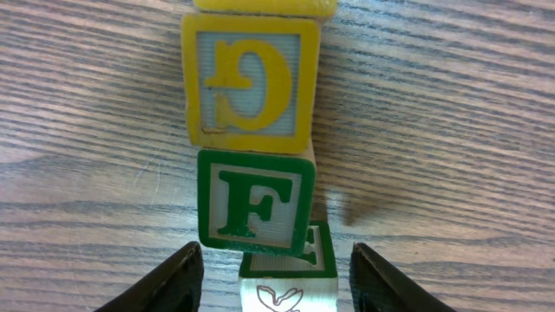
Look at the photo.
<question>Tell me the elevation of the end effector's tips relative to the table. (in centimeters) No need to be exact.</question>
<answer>2 centimetres.</answer>
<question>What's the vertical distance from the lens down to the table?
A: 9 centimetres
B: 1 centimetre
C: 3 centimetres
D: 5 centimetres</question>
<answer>A</answer>
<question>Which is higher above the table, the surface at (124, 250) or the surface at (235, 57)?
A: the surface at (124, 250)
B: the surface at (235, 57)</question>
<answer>B</answer>
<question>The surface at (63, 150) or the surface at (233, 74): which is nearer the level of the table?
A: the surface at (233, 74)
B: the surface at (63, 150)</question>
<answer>B</answer>
